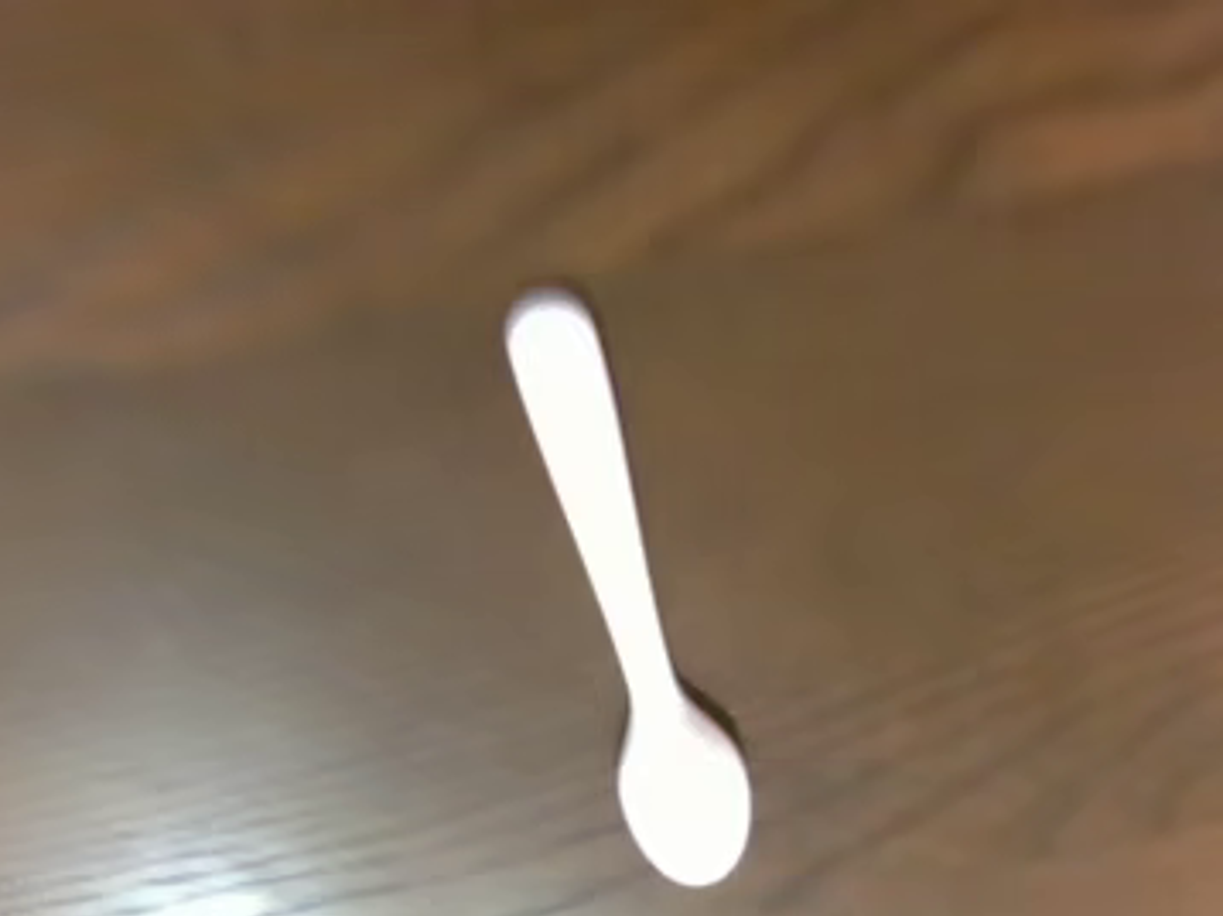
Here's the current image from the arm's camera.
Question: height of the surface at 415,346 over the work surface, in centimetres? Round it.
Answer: 0 cm.

